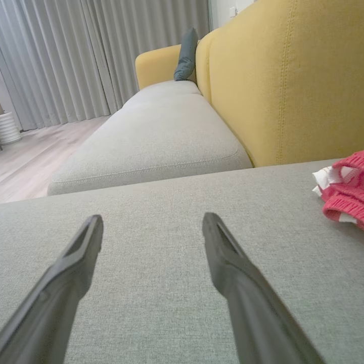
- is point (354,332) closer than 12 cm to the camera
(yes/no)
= No
